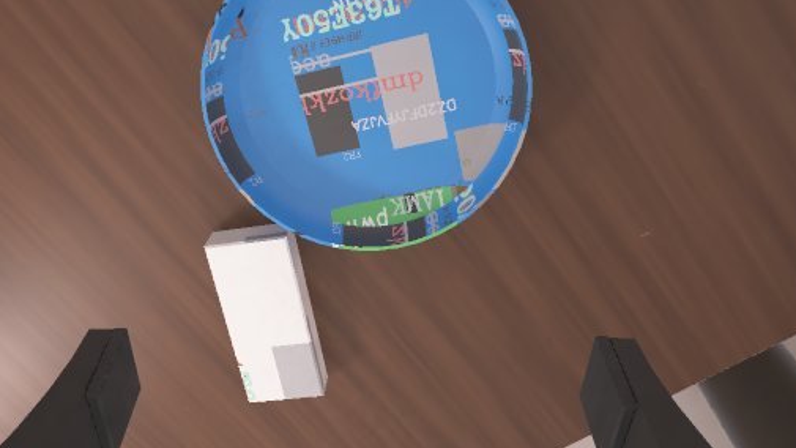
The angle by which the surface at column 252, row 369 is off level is 0°.
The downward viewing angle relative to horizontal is 66°.
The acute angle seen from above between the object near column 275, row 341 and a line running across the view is 81°.
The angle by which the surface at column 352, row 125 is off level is 0°.
